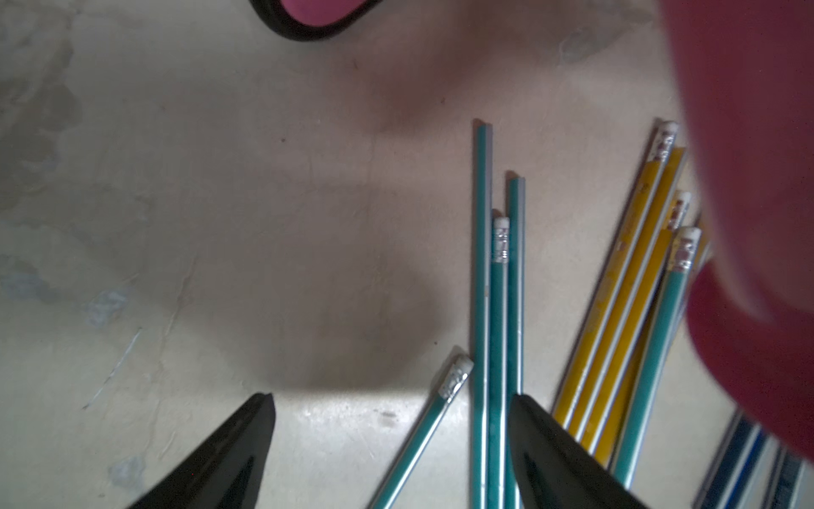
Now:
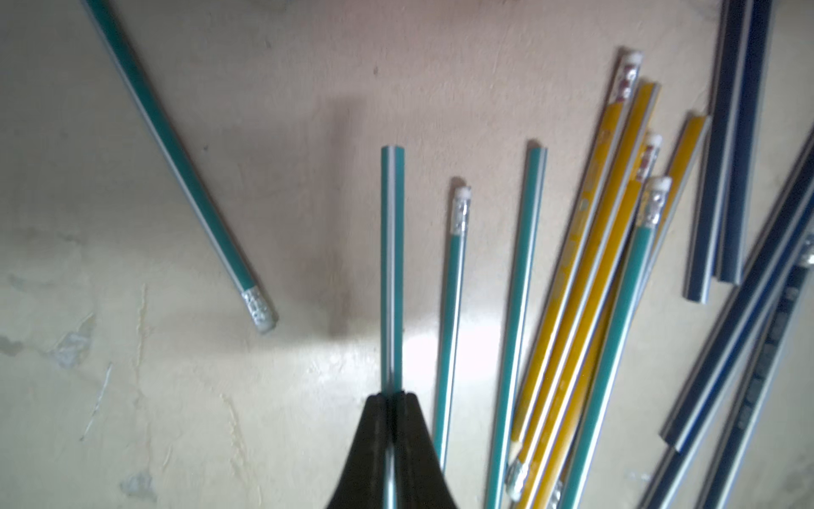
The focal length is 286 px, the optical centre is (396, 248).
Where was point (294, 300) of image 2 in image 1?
[334, 293]
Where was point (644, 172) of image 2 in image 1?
[675, 223]
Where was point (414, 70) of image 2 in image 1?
[476, 105]
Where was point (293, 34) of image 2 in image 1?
[378, 62]
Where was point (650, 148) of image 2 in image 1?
[680, 202]
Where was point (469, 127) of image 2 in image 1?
[518, 160]
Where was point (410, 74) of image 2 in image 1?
[472, 108]
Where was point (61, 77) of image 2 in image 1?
[175, 63]
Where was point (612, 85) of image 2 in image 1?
[650, 146]
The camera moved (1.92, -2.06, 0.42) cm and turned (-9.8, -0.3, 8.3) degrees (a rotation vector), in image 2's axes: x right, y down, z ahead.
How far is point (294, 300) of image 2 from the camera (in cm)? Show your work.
In image 1: (334, 293)
Lens distortion: small
With the camera's turn undone = (334, 293) rotated by (9.8, 0.3, -8.3) degrees = (340, 252)
Disparity in y = 252 - 300 = -48 px
Pixels from centre = 252 - 248 = 4 px
Depth = (focal length × move down - pixels from centre × move ahead) / disparity = (286 × (-2.06) - 4 × 0.42) / (-48) = (-589.16 - 1.68) / (-48) = -590.84 / (-48) = 12.3 cm
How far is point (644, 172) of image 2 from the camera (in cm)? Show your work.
In image 1: (675, 223)
Lens distortion: small
With the camera's turn undone = (675, 223) rotated by (9.8, 0.3, -8.3) degrees = (680, 130)
Disparity in y = 130 - 172 = -42 px
Pixels from centre = 130 - 248 = -118 px
Depth = (focal length × move down - pixels from centre × move ahead) / disparity = (286 × (-2.06) - (-118) × 0.42) / (-42) = (-589.16 - (-49.56)) / (-42) = -539.6 / (-42) = 12.8 cm
